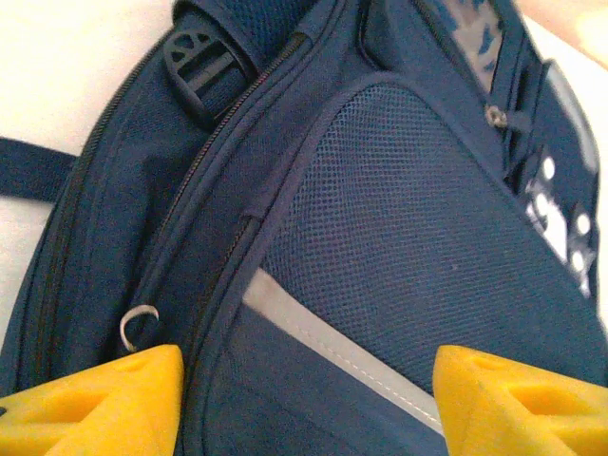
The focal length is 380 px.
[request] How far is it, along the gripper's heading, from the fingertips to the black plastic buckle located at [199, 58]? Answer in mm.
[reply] About 87 millimetres, forward only.
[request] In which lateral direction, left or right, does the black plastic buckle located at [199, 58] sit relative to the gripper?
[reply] Left, that's it.
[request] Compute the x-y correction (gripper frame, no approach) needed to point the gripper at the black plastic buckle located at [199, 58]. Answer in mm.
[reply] Go 43 millimetres to the left and 69 millimetres up.
